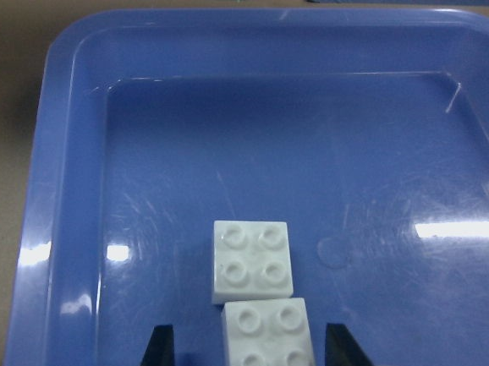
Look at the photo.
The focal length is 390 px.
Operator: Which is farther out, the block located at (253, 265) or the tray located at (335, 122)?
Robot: the tray
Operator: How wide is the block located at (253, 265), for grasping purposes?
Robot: 0.032 meters
